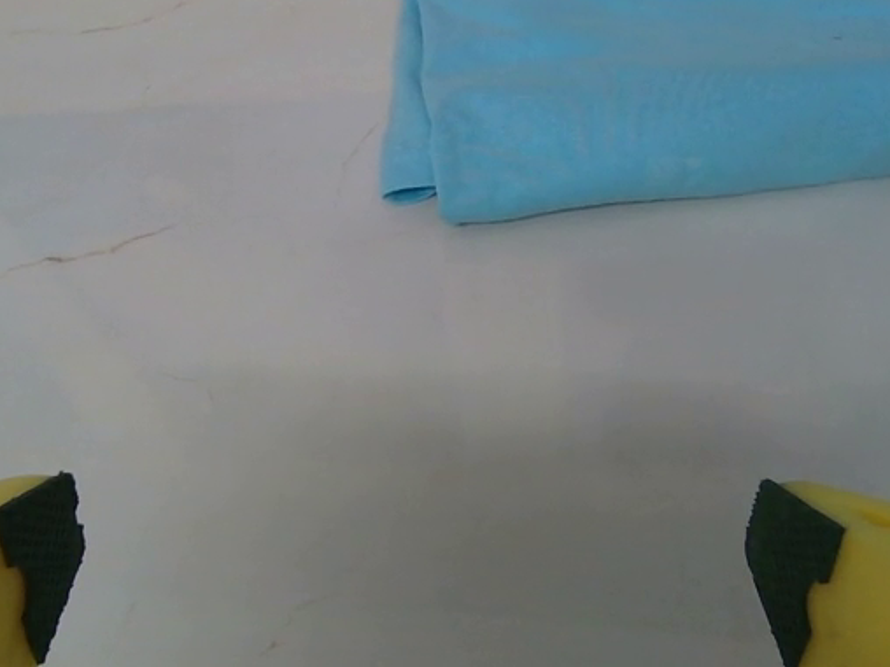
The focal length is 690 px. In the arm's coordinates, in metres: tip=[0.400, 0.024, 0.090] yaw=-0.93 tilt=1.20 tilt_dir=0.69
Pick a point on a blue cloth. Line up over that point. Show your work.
Blue cloth: pixel (762, 41)
Going straight down, the gripper lands at: (453, 650)
Offset right in the picture ≈ 0.125 m
Offset up in the picture ≈ 0.199 m
Picture right, in the arm's axes = (cos(yaw), sin(yaw)) = (cos(-0.93), sin(-0.93)) = (0.598, -0.802)
Picture up, in the arm's axes = (-sin(yaw), cos(yaw)) = (0.802, 0.598)
Move = offset right × picture right + offset up × picture up = 0.125 × (0.598, -0.802) + 0.199 × (0.802, 0.598) = (0.234, 0.019) m
Goal = tip + move = (0.400, 0.024) + (0.234, 0.019) = (0.634, 0.043) m
Distance to move = √(0.234² + 0.019²) = 0.235 m
Already lined up (within 0.02 m)? 0.235 ≥ 0.02, so no
